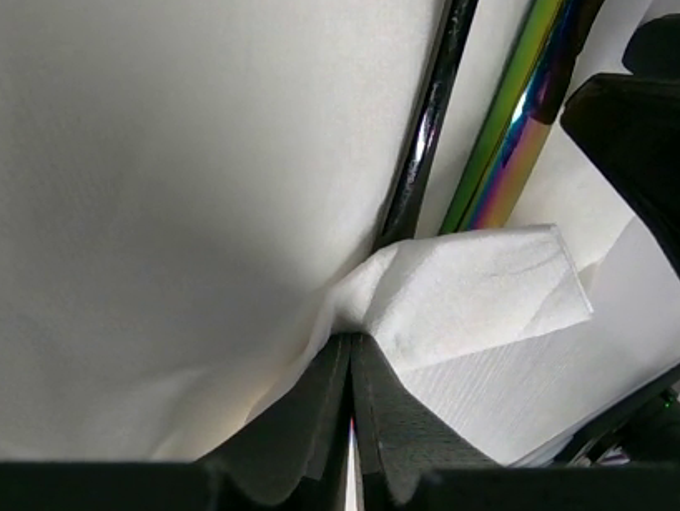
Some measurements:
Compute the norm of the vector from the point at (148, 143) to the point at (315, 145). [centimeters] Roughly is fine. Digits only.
3
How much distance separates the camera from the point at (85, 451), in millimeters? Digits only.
127
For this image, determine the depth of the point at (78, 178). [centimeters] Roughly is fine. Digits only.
8
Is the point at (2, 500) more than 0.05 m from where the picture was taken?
No.
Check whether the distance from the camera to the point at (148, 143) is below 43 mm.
No.
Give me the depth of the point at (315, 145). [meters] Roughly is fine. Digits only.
0.10
